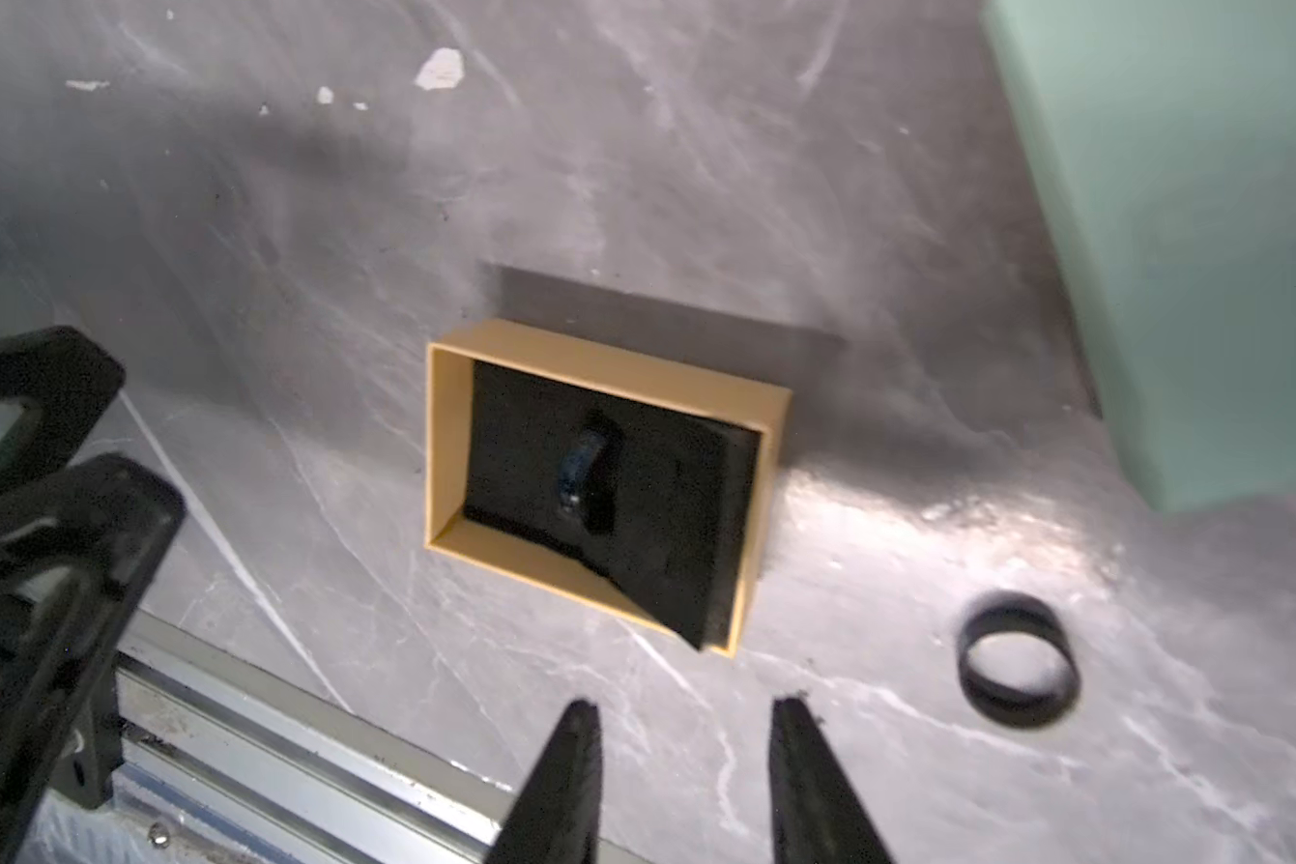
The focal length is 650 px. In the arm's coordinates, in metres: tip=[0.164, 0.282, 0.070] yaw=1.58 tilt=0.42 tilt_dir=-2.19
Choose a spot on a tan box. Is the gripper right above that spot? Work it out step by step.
Tan box: pixel (575, 361)
Where the gripper would land: (732, 597)
Error right in the image ≈ -0.039 m
Error up in the image ≈ 0.039 m
Image right, in the arm's axes = (cos(yaw), sin(yaw)) = (cos(1.58), sin(1.58)) = (-0.009, 1.000)
Image up, in the arm's axes = (-sin(yaw), cos(yaw)) = (-1.000, -0.009)
Move = error right × image right + error up × image up = -0.039 × (-0.009, 1.000) + 0.039 × (-1.000, -0.009) = (-0.039, -0.039) m
New position = tip + move = (0.164, 0.282) + (-0.039, -0.039) = (0.125, 0.243) m
Distance to move = √((-0.039)² + (-0.039)²) = 0.055 m
Lined up (within 0.02 m)? 0.055 ≥ 0.02, so no
